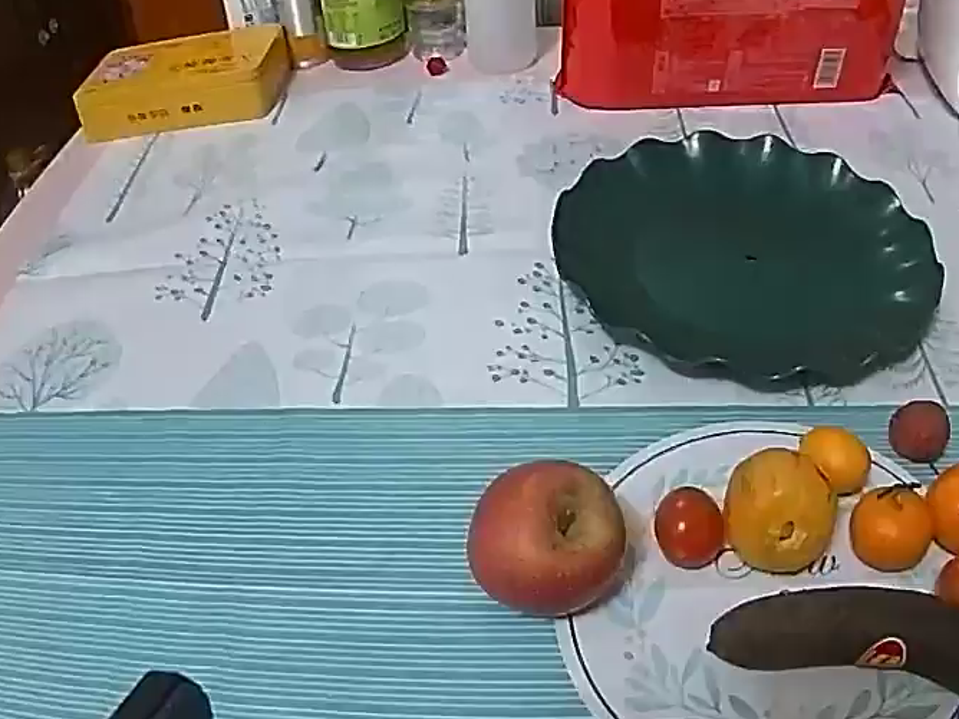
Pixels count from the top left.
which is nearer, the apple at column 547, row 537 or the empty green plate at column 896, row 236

The apple.

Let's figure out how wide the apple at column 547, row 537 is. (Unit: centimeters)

~6.5 centimeters.

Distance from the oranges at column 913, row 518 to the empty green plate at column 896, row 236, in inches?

~9.6 inches.

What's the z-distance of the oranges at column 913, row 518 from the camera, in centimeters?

~38.2 centimeters.

